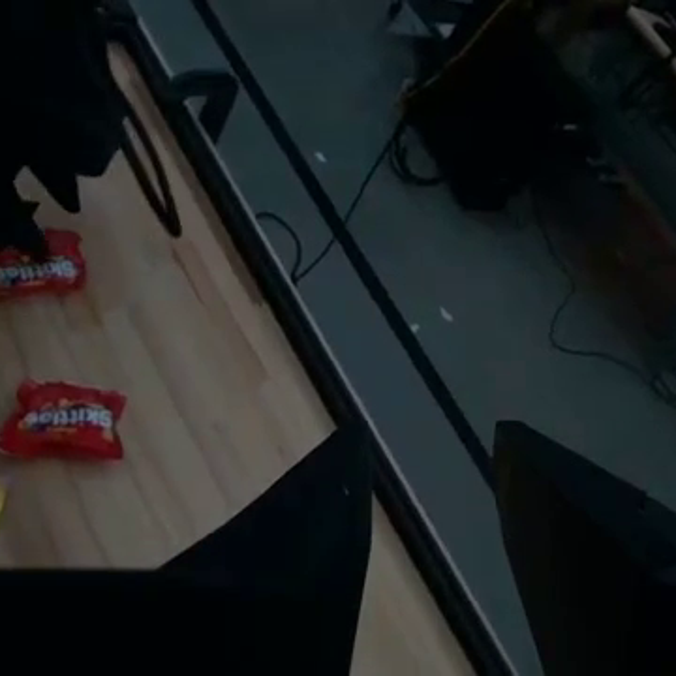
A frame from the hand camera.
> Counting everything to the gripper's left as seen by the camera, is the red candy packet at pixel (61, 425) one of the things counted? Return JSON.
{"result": "yes"}
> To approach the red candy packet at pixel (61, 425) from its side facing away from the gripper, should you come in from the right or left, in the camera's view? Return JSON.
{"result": "left"}
